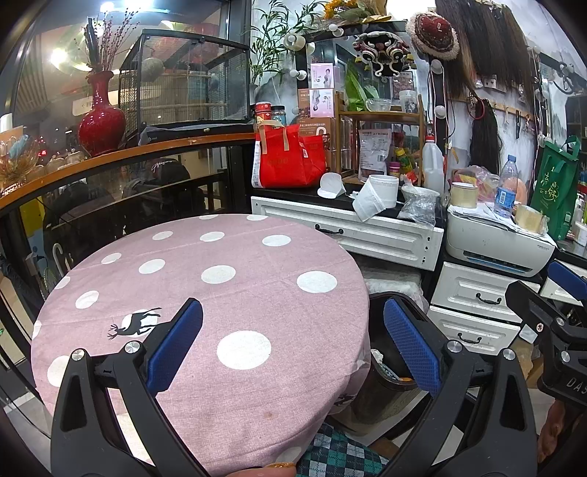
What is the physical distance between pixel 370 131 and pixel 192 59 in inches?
38.51

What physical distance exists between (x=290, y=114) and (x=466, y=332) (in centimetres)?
134.5

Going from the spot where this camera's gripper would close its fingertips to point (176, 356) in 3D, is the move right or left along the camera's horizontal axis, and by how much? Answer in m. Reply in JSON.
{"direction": "left", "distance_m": 0.048}

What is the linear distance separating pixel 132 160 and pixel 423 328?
31.63 inches

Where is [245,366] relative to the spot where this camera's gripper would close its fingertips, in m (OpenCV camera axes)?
(-0.059, 0.120, 0.106)

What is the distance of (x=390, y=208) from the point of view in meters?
0.671

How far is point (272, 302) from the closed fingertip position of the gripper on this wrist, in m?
0.235

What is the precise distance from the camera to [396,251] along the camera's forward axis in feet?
2.261

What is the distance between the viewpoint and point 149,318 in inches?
11.75

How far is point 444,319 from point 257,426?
76.4 centimetres

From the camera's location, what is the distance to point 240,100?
0.995 m

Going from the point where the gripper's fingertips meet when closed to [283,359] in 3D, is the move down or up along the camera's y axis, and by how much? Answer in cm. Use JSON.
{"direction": "down", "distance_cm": 11.4}

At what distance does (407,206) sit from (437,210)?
0.103 metres

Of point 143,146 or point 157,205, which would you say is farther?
point 157,205

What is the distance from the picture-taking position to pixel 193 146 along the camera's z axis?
0.720 metres

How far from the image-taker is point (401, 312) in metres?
0.094

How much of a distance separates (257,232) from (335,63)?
0.943 metres

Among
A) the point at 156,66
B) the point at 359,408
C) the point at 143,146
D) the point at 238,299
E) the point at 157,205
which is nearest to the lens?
the point at 238,299

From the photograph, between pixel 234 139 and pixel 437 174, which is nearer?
pixel 437 174

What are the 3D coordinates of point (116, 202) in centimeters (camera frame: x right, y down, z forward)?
(-98.4, -19.4, 95.6)

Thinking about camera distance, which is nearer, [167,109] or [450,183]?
[167,109]

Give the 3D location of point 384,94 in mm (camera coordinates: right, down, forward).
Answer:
(450, -720, 903)

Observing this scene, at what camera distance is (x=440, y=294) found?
649 millimetres

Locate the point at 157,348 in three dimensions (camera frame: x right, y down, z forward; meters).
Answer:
(-0.050, 0.040, 0.063)

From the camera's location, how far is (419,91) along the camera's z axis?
784 millimetres

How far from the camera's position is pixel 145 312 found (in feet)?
1.015

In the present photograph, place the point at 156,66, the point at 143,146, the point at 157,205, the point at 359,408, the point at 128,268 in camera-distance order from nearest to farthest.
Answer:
the point at 128,268, the point at 359,408, the point at 143,146, the point at 156,66, the point at 157,205
